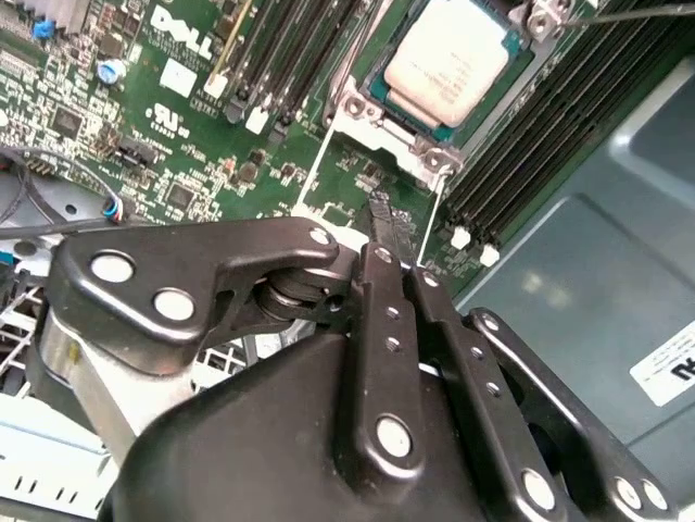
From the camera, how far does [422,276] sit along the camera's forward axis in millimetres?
128

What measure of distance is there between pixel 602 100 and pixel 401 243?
0.450 ft

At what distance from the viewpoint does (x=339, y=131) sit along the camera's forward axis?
0.187 meters

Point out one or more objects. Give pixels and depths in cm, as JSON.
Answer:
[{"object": "cpu", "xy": [451, 61], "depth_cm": 18.2}, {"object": "thin lever", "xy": [631, 15], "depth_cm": 14.9}, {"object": "green board", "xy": [194, 121], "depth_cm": 19.9}]

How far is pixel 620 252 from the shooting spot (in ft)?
0.585

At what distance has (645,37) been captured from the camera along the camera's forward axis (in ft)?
0.612

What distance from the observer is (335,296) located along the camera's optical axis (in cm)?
11.4

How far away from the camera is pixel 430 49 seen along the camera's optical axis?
17.9cm

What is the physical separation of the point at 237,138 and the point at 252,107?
0.079 feet

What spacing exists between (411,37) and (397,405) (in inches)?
6.23

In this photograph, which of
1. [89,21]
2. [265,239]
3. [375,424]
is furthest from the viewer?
[89,21]

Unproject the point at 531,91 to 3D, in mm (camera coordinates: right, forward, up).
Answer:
(86, 198, 77)

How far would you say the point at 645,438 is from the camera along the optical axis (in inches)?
5.44

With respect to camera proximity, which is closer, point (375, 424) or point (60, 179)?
point (375, 424)

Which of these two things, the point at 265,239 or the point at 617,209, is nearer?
the point at 265,239

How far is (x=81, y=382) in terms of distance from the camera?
0.069 metres

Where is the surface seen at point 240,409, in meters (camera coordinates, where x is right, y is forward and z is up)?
(-0.015, 0.061, -0.021)

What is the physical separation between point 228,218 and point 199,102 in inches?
2.32
